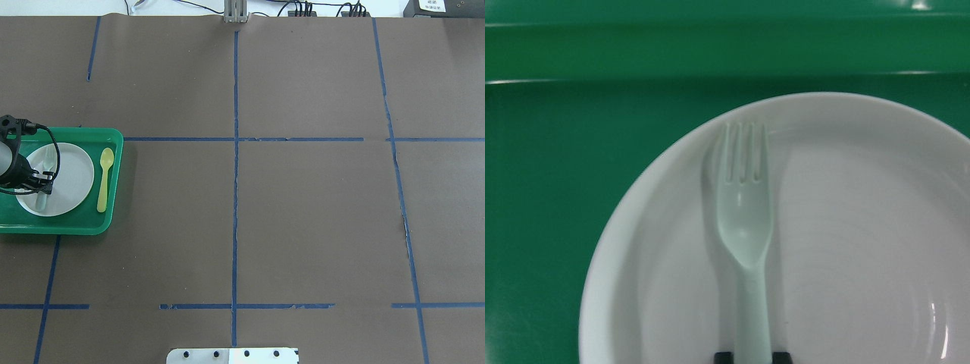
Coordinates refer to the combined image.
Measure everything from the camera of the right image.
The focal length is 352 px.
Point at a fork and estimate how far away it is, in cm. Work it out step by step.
Location: (745, 220)
Endpoints: (722, 243), (769, 243)
Apparent size = 769 − 722 = 47 px
True size ≈ 1.9 cm
Distance from the camera = focal length × true size / apparent size = 352 × 1.9 / 47 = 14.2 cm
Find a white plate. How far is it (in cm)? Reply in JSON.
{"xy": [864, 251], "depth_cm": 14.2}
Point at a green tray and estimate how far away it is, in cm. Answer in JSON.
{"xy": [553, 190], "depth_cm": 15.1}
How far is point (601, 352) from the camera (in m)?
0.128
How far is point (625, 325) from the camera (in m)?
0.133
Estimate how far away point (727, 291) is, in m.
0.139
